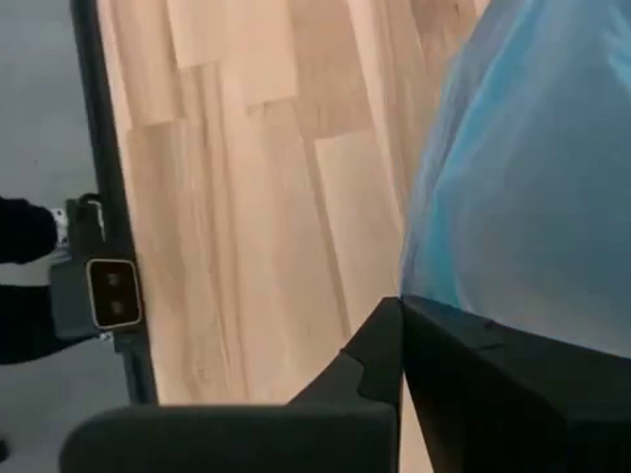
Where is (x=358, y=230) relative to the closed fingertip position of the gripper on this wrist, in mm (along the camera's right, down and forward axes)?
(9, -23, 186)

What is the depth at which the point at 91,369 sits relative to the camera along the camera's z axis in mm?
1062

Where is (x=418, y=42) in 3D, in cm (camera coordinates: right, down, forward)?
(7.4, -13.8, 29.6)

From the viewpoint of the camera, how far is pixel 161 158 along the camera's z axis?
0.321m

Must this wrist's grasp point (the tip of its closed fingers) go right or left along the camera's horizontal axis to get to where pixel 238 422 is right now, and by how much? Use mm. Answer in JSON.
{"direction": "left", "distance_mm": 28}

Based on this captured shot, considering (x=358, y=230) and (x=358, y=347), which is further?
(x=358, y=230)

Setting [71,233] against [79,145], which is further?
[79,145]

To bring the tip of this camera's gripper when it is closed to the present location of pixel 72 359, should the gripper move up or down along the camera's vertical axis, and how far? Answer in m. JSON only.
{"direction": "down", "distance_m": 0.276}

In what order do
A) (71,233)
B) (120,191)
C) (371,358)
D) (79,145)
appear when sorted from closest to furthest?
(371,358) < (71,233) < (120,191) < (79,145)

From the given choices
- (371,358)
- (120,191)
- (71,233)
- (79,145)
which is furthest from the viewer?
(79,145)

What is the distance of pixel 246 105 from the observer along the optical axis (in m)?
0.313

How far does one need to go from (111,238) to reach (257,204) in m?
0.104

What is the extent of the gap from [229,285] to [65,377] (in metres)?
0.982

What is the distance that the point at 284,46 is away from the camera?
31.2 centimetres

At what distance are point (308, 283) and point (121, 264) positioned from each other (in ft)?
0.406

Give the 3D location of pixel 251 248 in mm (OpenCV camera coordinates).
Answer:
(-44, 9, 305)

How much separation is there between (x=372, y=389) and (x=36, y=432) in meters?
1.285

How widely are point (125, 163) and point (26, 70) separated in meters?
1.126

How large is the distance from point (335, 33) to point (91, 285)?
233mm

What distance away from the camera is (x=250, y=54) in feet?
1.035

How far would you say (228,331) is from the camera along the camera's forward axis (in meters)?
0.303

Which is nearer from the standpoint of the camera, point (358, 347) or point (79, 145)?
point (358, 347)

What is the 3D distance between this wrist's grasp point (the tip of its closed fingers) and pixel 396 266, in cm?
18.3

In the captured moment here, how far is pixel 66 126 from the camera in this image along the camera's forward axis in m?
1.157

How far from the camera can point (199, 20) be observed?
1.064 feet

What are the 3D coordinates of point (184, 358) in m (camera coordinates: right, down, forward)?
(-0.090, 0.085, 0.307)

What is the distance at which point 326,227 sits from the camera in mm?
297
